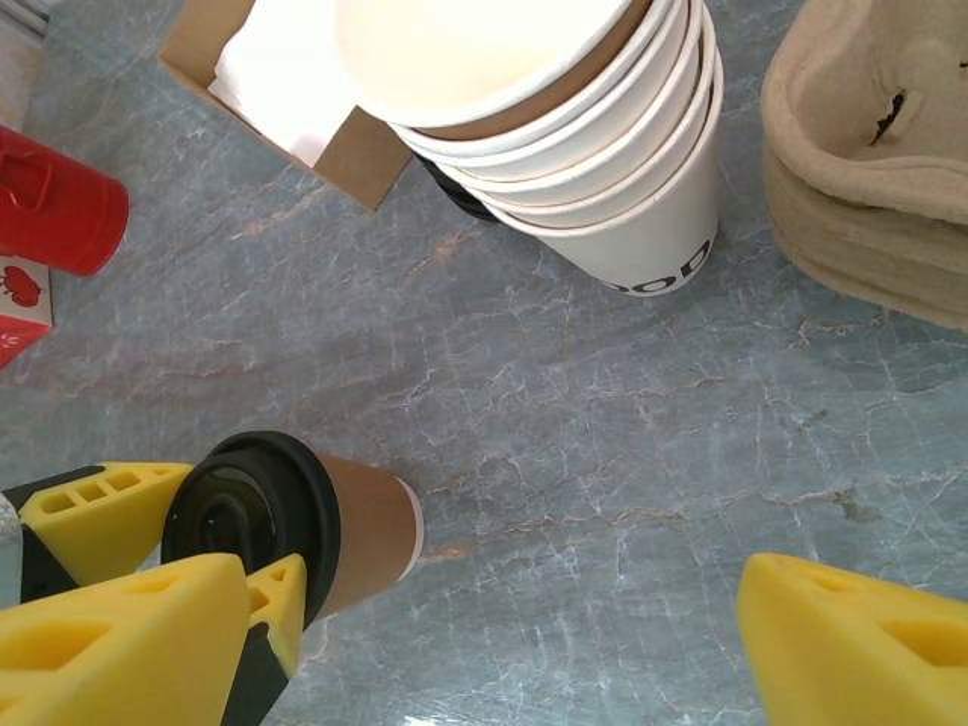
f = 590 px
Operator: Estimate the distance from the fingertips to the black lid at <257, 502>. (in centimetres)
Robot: 16cm
